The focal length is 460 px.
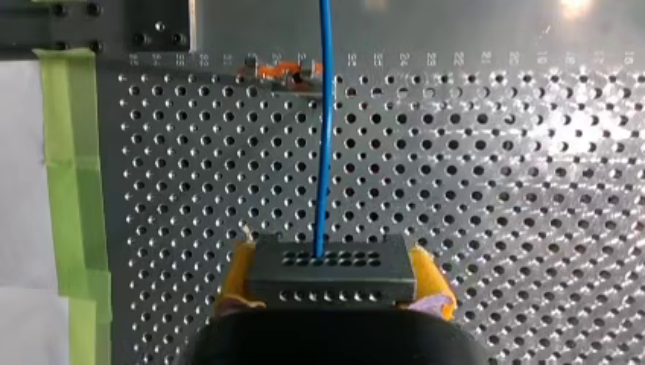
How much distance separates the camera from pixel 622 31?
32.9 centimetres

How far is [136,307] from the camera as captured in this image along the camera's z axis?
415mm

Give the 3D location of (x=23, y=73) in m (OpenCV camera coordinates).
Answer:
(-0.256, -0.104, 0.391)

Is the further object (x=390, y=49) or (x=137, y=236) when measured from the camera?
(x=137, y=236)

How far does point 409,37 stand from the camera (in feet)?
1.142

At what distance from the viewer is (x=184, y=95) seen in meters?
0.377

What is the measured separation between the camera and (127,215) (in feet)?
1.312

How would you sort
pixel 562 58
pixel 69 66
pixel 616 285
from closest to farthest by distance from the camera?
pixel 562 58 < pixel 616 285 < pixel 69 66

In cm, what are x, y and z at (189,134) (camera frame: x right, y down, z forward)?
(-11.2, -5.1, 38.1)

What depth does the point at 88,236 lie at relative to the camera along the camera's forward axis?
0.408 m

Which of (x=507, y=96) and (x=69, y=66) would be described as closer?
(x=507, y=96)

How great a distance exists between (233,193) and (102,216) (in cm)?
12.1

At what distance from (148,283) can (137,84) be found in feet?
0.566

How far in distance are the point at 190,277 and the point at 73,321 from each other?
12.2cm

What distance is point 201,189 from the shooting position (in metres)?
0.388

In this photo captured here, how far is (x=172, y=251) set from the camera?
1.312 ft

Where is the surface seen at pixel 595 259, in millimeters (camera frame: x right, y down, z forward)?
(211, 50, 358)

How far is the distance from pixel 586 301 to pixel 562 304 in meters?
0.018

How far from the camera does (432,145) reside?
359mm

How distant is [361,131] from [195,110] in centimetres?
13.7

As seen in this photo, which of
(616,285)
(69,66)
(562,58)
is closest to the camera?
(562,58)

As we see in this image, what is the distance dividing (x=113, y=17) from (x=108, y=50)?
2.7cm

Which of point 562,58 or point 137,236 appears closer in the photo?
point 562,58
